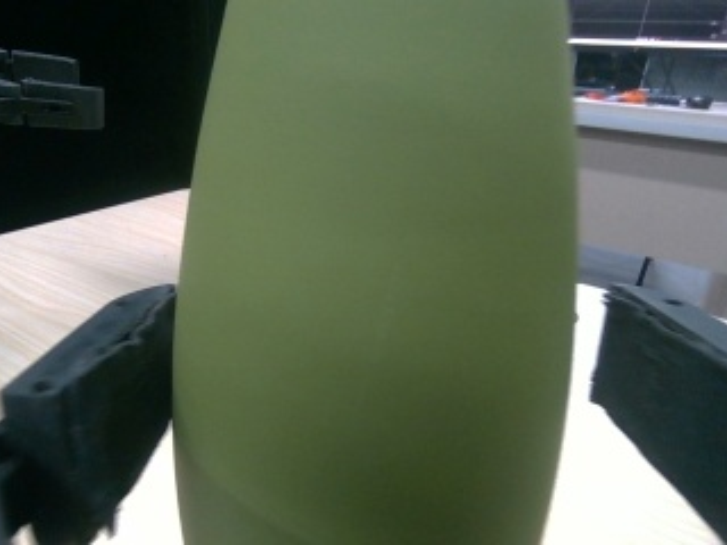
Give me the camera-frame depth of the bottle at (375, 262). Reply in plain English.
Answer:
I'd say 5.0 cm.
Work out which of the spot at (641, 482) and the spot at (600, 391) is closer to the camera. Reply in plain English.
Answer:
Should be the spot at (600, 391).
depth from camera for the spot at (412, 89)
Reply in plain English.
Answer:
5.0 cm from the camera.
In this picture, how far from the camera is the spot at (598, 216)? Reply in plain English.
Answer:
The spot at (598, 216) sits about 152.8 cm away.
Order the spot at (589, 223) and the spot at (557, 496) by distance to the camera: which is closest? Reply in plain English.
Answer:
That's the spot at (557, 496).
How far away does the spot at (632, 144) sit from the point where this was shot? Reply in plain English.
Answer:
The spot at (632, 144) sits about 140.4 cm away.
